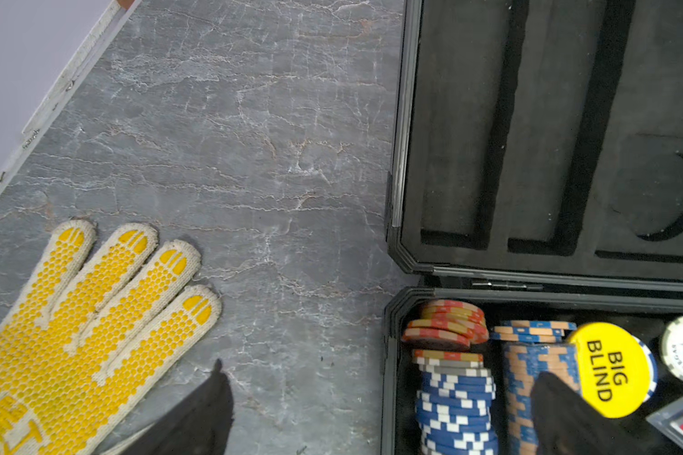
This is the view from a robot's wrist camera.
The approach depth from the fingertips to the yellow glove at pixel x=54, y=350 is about 3 in.
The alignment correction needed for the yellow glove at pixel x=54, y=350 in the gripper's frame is 8 in left and 3 in down.
